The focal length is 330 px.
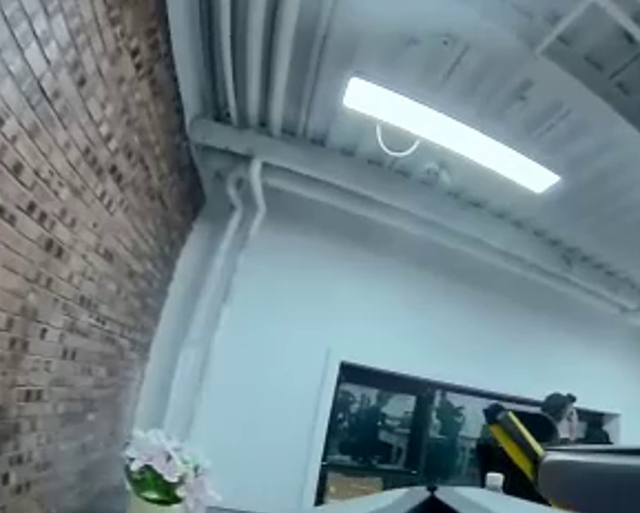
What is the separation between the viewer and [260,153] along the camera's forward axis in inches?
87.55

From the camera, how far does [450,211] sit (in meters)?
2.449

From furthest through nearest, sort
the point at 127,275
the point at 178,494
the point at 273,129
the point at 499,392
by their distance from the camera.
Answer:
the point at 499,392 → the point at 273,129 → the point at 127,275 → the point at 178,494

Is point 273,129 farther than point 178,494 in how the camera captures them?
Yes

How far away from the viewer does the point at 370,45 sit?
190.9cm

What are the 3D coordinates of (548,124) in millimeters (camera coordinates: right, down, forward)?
(1393, -938, 1831)

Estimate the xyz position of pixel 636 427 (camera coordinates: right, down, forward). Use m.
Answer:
(3.653, 1.949, 2.419)

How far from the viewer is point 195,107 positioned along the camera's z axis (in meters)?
2.124

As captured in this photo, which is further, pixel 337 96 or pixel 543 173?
pixel 337 96

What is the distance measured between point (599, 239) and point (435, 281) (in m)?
1.676

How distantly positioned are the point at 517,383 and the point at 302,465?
79.74 inches

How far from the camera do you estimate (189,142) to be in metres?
2.235

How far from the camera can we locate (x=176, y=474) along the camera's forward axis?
0.525 meters

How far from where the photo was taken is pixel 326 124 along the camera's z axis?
2.673 m

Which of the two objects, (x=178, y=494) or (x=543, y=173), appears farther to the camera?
(x=543, y=173)

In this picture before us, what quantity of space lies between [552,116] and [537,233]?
4.573ft

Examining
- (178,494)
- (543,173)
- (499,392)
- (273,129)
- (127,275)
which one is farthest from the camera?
(499,392)

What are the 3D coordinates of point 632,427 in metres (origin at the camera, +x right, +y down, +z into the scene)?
(3.560, 1.931, 2.422)

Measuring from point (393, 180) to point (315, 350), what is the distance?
138.8 centimetres

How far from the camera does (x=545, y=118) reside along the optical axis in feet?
5.911

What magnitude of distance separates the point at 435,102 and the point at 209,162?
1.580 meters

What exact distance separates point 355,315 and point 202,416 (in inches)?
52.88

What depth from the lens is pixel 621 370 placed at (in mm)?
2687
